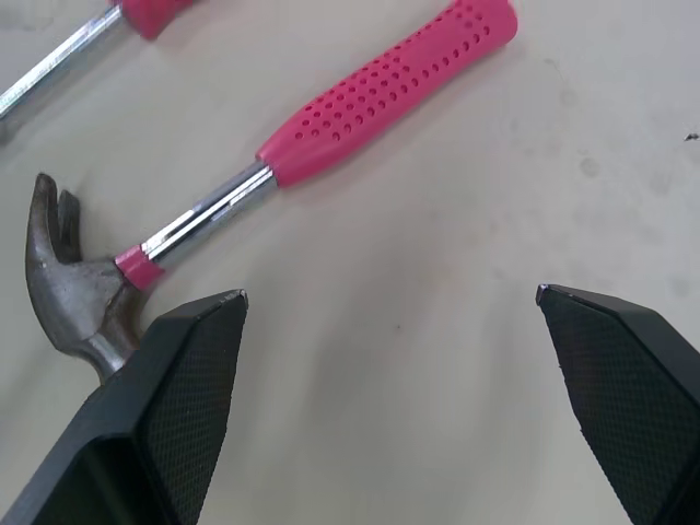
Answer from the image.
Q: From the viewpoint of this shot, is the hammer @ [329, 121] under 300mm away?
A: yep
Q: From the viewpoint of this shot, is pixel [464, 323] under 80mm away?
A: nope
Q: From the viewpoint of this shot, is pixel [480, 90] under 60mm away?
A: nope
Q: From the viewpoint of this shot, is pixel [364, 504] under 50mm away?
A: nope
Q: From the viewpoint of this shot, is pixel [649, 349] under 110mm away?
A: yep
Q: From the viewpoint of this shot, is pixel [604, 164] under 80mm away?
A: nope
